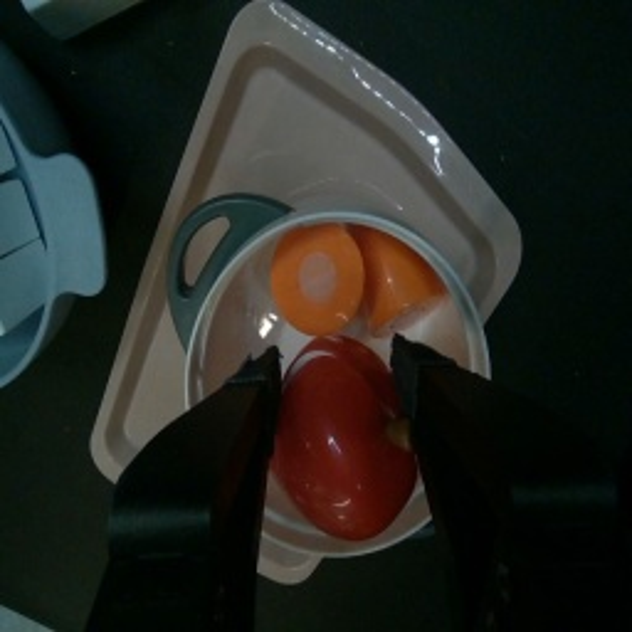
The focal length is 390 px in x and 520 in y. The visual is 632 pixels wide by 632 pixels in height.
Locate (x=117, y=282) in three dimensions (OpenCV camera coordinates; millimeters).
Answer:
(-103, -12, 199)

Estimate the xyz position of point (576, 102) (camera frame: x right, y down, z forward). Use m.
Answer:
(0.109, -0.067, 0.162)

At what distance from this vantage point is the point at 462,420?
9.0cm

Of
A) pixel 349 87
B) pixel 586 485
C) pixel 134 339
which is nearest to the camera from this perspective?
pixel 586 485

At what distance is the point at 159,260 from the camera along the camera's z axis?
0.189 metres

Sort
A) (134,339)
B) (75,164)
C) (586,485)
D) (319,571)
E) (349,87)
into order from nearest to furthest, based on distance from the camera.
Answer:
(586,485), (75,164), (349,87), (134,339), (319,571)

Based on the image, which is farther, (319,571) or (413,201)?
(319,571)

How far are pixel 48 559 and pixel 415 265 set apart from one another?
0.935 ft

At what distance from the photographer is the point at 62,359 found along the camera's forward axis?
215 millimetres

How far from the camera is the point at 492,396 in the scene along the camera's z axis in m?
0.096

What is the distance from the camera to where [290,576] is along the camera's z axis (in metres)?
0.245

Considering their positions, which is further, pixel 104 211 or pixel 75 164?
pixel 104 211

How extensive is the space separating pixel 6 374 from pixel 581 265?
257 mm

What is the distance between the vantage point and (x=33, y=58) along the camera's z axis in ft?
0.555

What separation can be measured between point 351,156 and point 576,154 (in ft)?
0.322

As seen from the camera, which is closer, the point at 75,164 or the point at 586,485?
the point at 586,485

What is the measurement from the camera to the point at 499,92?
0.163 metres

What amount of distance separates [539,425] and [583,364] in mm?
144

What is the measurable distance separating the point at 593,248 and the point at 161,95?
204mm

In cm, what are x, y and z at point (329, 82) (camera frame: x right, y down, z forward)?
(0.5, -7.3, 16.4)

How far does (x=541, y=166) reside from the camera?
0.559ft

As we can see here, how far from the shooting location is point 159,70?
16.8 cm

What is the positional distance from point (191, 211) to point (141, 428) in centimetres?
10.5
